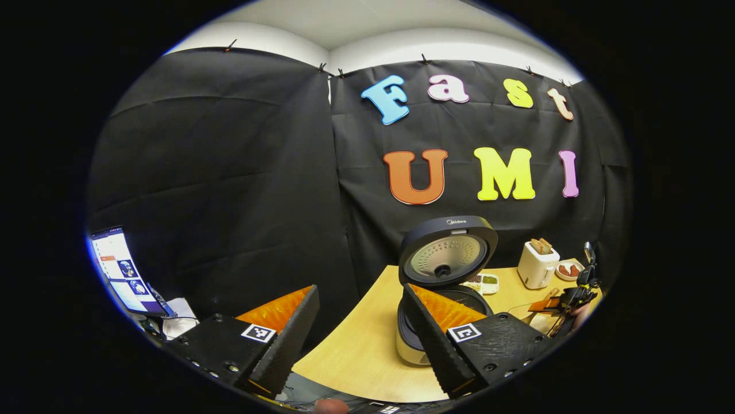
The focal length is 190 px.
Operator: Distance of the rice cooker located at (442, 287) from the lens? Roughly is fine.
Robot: It's 41 cm away.
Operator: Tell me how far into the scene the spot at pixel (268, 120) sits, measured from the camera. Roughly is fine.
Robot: About 60 cm from the camera.
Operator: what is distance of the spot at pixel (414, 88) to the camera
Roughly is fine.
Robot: 76 cm, roughly.
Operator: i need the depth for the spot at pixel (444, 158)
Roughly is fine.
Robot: The camera is 80 cm from the spot at pixel (444, 158).
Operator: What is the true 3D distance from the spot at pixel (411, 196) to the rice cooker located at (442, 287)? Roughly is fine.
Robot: Just about 54 cm.
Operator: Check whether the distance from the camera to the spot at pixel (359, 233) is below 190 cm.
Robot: yes
